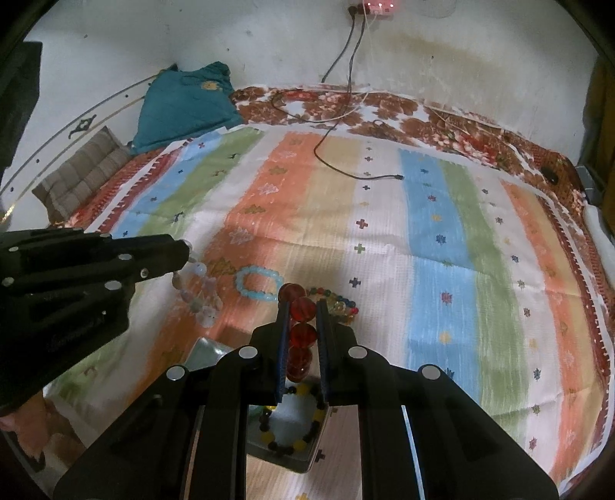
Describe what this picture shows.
Black gripper parts reach over a bed with a striped, colourful sheet, where several bead bracelets lie in and around an open container.
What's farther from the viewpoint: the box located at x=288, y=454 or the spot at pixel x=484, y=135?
spot at pixel x=484, y=135
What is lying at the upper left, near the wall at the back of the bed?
A teal cushion or folded cloth
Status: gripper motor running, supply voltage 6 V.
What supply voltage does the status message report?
The status message reports a supply voltage of 6 V.
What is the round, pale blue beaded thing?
A bead bracelet
